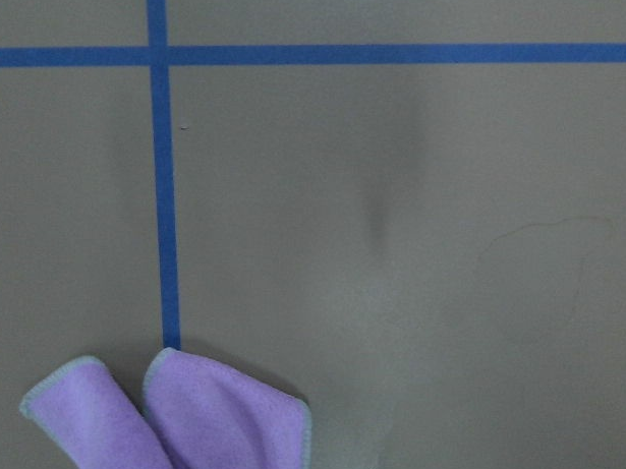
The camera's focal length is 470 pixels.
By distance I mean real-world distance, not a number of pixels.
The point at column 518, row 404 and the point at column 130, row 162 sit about 0.265 m from each other.
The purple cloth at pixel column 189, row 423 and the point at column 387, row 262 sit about 0.143 m from each other.
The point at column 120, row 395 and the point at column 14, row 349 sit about 0.073 m from each other.
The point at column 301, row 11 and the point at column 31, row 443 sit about 0.298 m from each other.
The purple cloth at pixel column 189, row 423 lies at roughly 0.264 m from the camera.
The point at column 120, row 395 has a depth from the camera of 0.263 m.
